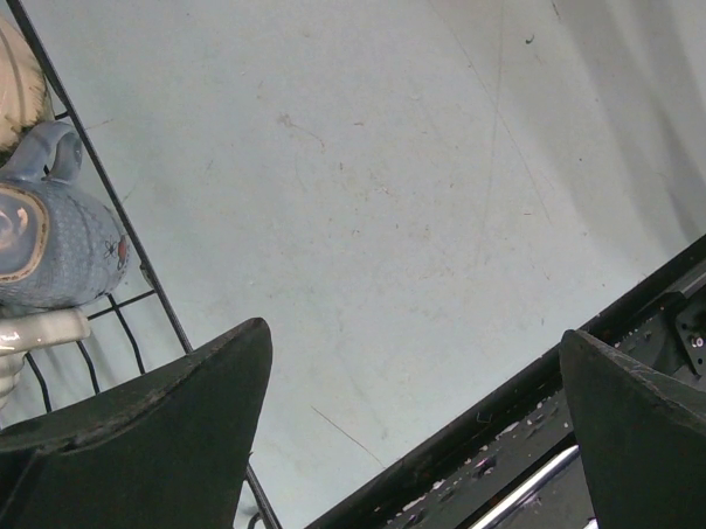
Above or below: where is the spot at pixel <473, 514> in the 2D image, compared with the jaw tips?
In the 2D image, the spot at pixel <473, 514> is below the jaw tips.
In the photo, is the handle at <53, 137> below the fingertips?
No.
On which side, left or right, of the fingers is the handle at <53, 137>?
The handle at <53, 137> is positioned to the gripper's left.
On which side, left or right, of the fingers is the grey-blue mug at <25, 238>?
The grey-blue mug at <25, 238> is positioned to the gripper's left.
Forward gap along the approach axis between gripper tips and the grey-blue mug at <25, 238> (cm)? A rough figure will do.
Along where the gripper points, the separation between its tips and the grey-blue mug at <25, 238> is 7 centimetres.
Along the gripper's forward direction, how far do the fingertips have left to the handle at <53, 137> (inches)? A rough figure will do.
Only counting the approach direction, the handle at <53, 137> is forward of the fingertip plane by 5 inches.
